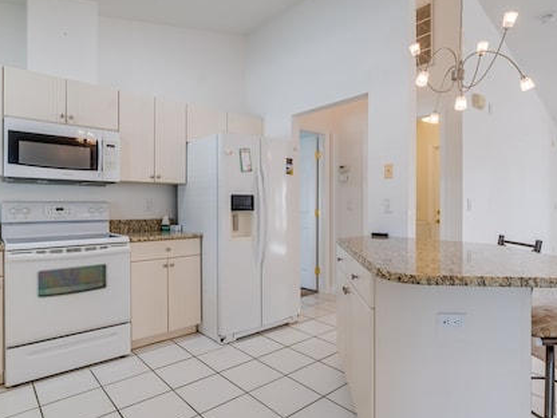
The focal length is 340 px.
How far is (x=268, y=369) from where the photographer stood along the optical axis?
2427mm

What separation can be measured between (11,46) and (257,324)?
10.2ft

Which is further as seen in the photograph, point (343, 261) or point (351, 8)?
point (351, 8)

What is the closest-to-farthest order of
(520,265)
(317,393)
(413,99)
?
(520,265)
(317,393)
(413,99)

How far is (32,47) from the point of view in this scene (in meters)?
2.61

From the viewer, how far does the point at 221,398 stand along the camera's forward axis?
6.73ft

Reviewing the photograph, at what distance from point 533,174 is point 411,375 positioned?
485cm

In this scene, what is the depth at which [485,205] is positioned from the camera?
353cm

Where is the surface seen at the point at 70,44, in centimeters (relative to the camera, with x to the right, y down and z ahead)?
(-174, -137, 276)

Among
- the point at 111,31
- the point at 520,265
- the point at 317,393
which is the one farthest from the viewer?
the point at 111,31

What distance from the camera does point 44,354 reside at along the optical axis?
87.4 inches

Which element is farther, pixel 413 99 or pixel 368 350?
pixel 413 99

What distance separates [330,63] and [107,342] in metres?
2.97

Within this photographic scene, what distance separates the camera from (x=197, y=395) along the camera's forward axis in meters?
2.07

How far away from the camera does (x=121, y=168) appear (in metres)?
2.87

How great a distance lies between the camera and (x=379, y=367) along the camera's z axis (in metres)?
1.39

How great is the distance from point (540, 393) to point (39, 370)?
3157mm

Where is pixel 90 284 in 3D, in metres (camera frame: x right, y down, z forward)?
(-1.35, 0.54, 2.42)

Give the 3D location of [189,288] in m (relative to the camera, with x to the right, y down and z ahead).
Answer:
(-0.79, 0.70, 2.99)

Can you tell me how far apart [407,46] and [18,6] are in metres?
3.17

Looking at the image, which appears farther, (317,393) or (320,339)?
(320,339)

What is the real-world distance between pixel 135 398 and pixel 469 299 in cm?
191

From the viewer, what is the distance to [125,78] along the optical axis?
10.7 feet
